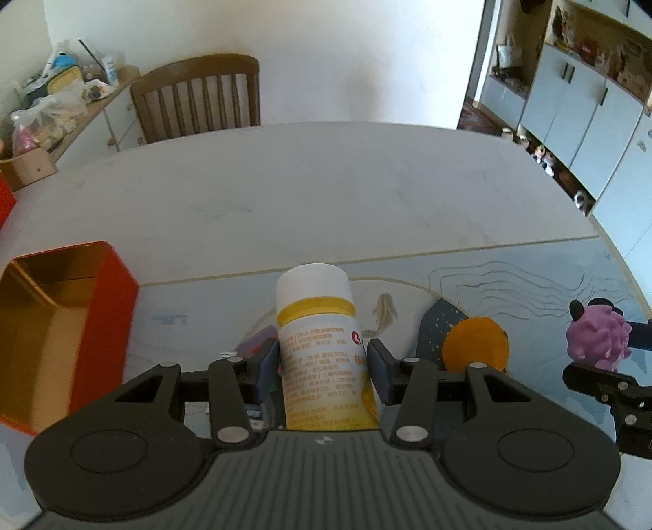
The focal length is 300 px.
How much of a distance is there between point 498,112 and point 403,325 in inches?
114.78

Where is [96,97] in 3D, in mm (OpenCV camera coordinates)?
(-674, -521, 609)

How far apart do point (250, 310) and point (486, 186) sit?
36.6 centimetres

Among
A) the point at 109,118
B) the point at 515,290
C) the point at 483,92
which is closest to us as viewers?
the point at 515,290

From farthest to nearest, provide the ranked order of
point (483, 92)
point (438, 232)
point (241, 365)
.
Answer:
point (483, 92) → point (438, 232) → point (241, 365)

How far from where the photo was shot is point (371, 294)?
0.279m

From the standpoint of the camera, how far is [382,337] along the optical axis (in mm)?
252

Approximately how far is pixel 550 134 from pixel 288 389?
2.594 meters

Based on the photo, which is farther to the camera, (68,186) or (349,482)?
(68,186)

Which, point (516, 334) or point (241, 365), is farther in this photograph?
point (516, 334)

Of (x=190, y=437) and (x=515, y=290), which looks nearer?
(x=190, y=437)

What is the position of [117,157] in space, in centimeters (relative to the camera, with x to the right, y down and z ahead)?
(-37.2, -20.8, 43.6)

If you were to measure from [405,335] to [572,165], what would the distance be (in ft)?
7.599

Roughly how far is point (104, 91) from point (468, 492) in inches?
41.94

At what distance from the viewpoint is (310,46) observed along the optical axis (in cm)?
85.5

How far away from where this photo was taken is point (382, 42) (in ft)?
2.838

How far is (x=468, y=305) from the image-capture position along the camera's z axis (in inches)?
10.69

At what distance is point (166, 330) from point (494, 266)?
0.344 metres

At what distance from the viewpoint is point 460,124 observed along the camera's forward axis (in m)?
2.207

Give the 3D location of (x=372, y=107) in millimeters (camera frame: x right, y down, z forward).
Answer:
(202, -659, 1085)

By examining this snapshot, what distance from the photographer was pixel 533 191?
1.288ft

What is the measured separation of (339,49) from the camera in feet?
2.874

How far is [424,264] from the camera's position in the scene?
0.300m
